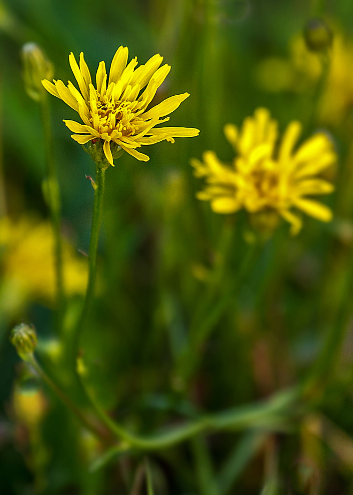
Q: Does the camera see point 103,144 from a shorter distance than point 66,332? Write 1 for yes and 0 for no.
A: 1
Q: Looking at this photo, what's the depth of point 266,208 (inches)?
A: 6.5 inches
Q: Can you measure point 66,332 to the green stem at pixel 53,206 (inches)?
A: 1.2 inches
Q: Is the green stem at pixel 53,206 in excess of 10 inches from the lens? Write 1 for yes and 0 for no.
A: 0
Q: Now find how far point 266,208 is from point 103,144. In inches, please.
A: 2.1 inches
